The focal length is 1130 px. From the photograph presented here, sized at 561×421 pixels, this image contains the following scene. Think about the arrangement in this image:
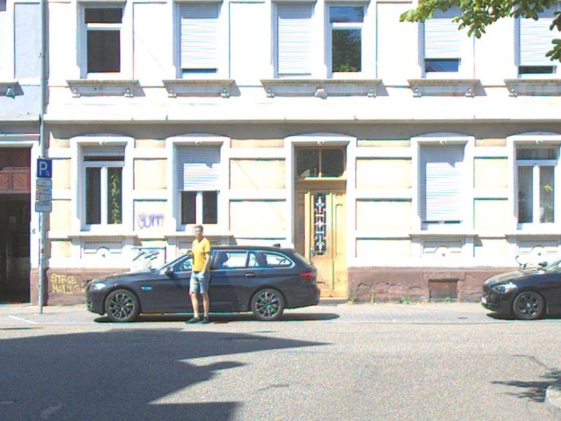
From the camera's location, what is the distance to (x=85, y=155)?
2808 centimetres

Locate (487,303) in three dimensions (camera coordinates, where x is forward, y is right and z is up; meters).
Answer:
(23.69, 4.35, -1.87)

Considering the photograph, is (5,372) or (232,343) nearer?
(5,372)

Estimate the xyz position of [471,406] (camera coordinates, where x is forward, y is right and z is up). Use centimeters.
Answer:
(1069, 181, -178)

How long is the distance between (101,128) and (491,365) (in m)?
16.0

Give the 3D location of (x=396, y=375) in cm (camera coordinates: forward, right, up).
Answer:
(1298, 134, -181)

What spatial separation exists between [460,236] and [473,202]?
0.87 metres

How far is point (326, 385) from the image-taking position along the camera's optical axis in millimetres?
12184

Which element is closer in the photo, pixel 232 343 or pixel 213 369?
pixel 213 369

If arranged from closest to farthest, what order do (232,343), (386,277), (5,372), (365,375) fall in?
1. (365,375)
2. (5,372)
3. (232,343)
4. (386,277)

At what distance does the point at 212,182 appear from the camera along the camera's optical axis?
2808 centimetres

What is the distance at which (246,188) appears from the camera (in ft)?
91.4

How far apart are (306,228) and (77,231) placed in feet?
18.5

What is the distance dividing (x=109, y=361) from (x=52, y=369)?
0.88m

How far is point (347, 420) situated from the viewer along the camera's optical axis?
9.79m

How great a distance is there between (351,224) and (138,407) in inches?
685

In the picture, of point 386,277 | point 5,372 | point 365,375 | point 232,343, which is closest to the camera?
point 365,375

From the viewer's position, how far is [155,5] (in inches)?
1103

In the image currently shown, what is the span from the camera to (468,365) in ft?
46.1

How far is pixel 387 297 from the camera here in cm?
2759

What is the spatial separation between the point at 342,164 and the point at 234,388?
21.5 m

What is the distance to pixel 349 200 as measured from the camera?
27.8m

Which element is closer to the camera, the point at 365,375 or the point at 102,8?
the point at 365,375
